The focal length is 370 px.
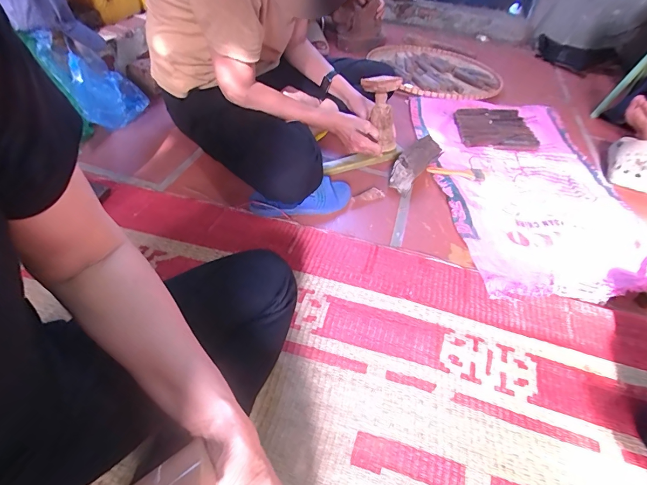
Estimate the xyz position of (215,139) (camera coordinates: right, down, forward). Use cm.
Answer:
(-23.3, -22.3, 79.7)

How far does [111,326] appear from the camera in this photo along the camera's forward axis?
32.9 cm

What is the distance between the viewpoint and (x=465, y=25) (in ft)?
5.35

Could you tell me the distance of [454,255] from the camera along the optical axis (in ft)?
2.37

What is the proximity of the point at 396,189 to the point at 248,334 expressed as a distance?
1.722ft

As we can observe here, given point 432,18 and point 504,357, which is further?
point 432,18

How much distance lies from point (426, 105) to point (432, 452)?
3.243 ft

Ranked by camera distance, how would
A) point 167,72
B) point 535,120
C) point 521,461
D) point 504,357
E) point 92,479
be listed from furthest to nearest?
1. point 535,120
2. point 167,72
3. point 504,357
4. point 521,461
5. point 92,479

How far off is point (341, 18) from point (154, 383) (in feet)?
4.70

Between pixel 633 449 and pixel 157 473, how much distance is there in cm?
59.7

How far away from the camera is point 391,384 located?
53.7 centimetres

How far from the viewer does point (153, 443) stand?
1.463ft

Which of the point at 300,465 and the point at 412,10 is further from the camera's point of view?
the point at 412,10

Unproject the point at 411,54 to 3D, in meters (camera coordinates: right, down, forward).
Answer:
(0.337, -0.719, 1.407)

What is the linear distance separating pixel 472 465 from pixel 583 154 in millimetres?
924

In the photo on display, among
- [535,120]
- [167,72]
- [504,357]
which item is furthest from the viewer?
[535,120]

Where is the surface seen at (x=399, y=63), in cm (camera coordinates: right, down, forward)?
(28.2, -66.3, 135.9)

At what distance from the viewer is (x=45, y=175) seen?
0.811ft

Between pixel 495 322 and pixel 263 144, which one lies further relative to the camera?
pixel 263 144

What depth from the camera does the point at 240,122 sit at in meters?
0.77

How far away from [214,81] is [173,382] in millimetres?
660

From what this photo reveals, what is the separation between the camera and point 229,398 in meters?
0.33

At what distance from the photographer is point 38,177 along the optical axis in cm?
24.2
